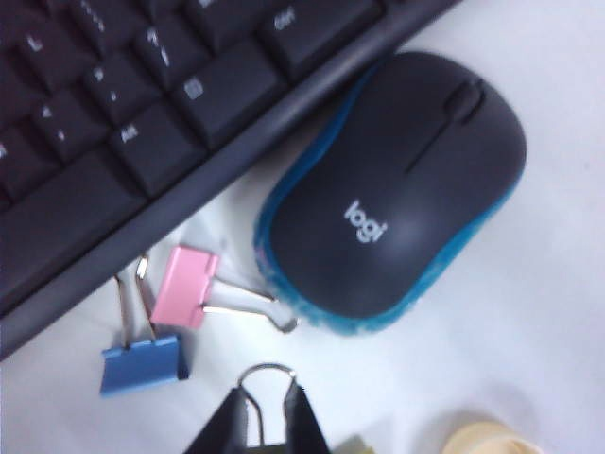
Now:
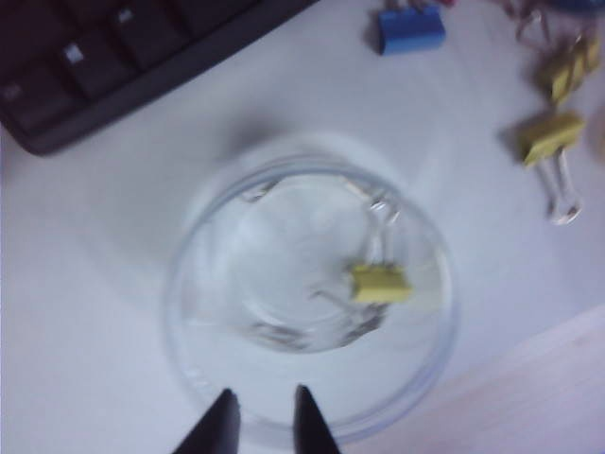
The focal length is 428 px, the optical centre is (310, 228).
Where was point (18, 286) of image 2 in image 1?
out of view
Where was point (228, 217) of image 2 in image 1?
out of view
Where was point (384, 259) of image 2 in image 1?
out of view
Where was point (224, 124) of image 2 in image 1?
out of view
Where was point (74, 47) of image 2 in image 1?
out of view
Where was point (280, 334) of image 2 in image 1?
out of view
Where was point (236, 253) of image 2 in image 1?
out of view
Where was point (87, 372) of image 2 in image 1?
out of view
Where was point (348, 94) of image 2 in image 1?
[86, 442]
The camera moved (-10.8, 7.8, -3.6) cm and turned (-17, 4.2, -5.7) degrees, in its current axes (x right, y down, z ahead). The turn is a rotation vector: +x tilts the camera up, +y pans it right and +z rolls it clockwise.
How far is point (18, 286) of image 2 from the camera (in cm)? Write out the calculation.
Same point in image 1: out of view, so can't triangulate
Estimated depth ≈ 19.8 cm
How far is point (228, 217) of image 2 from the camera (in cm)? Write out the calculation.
Same point in image 1: out of view, so can't triangulate
Estimated depth ≈ 19.7 cm
